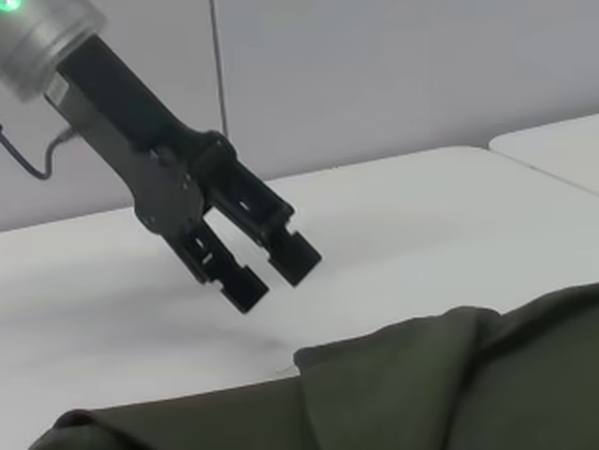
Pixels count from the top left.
**Question:** How much deeper does the spot at [209, 84] sit in the image than the spot at [172, 204]? No need to be exact.
**Answer:** How much farther the spot at [209, 84] is than the spot at [172, 204] from the camera: 291mm.

**Question:** How much deeper does the spot at [551, 154] sit in the image than the spot at [23, 30]? No need to be exact.
**Answer:** How much farther the spot at [551, 154] is than the spot at [23, 30] from the camera: 363mm.

**Question:** Please report the distance between the lens and the spot at [420, 348]. No need to be exact.
**Answer:** Seen from the camera, the spot at [420, 348] lies at a depth of 553mm.

**Question:** Check whether the distance from the camera to the spot at [161, 355] is below 400mm. Reply YES or NO.
**Answer:** NO.

